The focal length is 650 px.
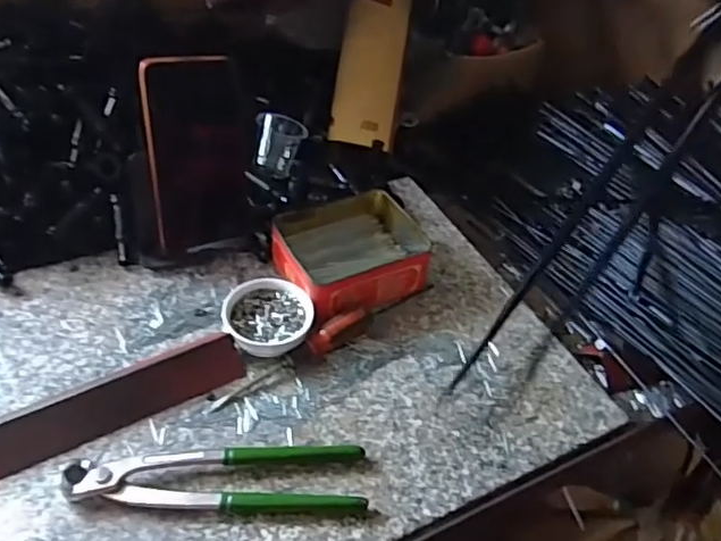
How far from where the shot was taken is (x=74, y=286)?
1.912ft

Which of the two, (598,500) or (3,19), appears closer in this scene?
(3,19)

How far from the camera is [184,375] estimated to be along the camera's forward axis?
0.523 m

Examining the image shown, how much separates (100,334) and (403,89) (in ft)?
1.627

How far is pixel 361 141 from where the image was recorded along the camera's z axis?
2.474 ft

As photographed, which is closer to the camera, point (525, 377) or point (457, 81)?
point (525, 377)

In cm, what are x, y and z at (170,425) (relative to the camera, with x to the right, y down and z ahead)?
(-14.1, 11.6, 48.8)

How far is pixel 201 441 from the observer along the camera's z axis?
1.576ft

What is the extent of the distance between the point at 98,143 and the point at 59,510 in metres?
0.333

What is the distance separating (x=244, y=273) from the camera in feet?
2.010

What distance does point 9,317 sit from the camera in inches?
21.66

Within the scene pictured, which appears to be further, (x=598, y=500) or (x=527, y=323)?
(x=598, y=500)

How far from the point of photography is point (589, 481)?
0.922m

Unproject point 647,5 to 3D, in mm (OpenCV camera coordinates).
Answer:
(346, -320, 781)

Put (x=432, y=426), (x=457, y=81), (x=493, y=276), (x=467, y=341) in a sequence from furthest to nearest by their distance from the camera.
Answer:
(x=457, y=81) > (x=493, y=276) > (x=467, y=341) > (x=432, y=426)

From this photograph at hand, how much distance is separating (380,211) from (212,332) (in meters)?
0.203

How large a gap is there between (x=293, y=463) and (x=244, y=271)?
0.208 metres

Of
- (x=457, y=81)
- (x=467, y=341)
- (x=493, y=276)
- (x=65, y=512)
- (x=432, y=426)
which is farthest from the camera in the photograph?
(x=457, y=81)

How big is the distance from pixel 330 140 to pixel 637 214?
1.132 ft

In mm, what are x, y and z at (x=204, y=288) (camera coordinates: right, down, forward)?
(-141, 16, 591)

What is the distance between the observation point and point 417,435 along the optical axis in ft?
1.635

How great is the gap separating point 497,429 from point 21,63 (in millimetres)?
526

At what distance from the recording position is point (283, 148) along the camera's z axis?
0.656 metres
